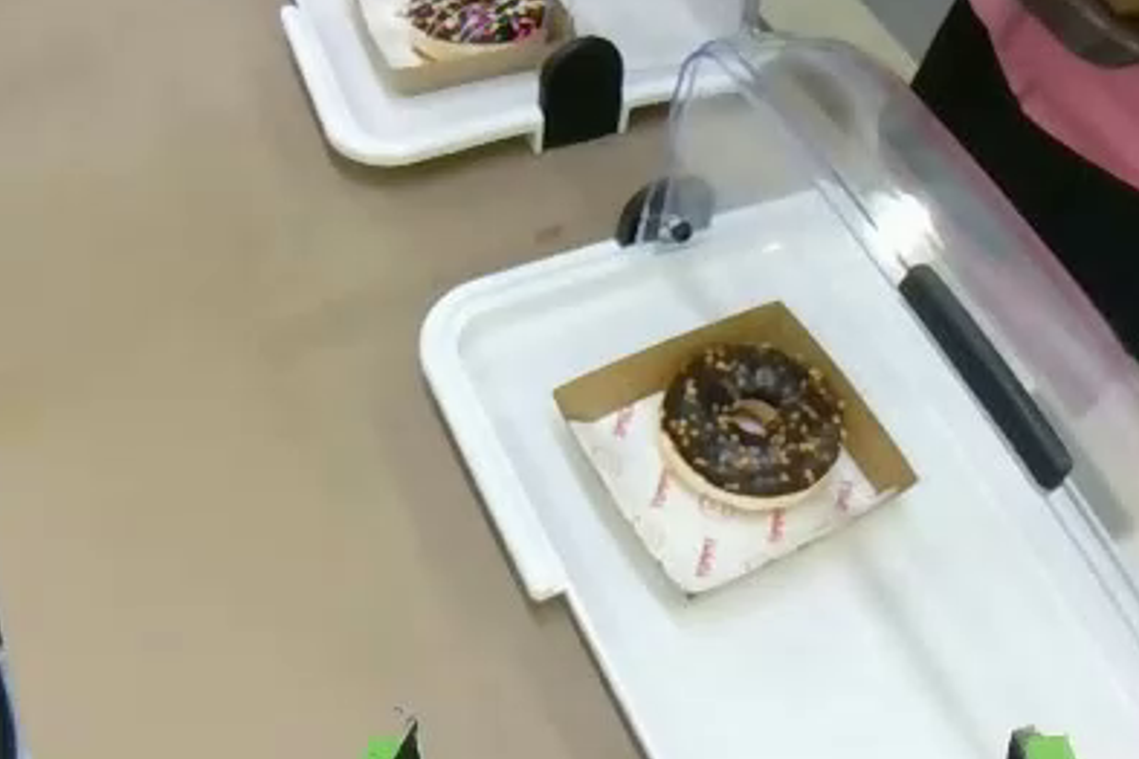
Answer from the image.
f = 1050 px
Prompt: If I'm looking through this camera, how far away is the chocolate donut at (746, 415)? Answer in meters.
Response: 0.527 m

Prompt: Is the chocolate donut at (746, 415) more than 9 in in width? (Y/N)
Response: N

